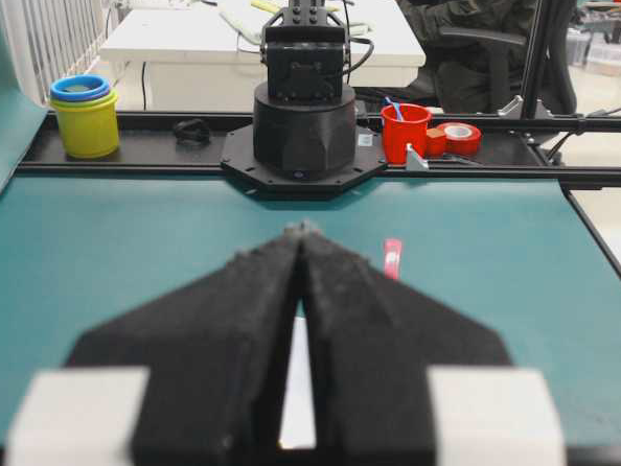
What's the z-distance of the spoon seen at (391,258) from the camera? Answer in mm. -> The camera is 668 mm from the spoon seen at (391,258).
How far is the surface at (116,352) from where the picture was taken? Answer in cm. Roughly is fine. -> 7 cm, roughly.
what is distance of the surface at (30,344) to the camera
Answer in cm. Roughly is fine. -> Somewhere near 57 cm.
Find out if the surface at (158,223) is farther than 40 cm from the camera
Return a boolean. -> True
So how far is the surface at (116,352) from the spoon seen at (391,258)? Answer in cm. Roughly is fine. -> About 61 cm.
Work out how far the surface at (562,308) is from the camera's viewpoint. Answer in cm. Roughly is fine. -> Somewhere near 63 cm.
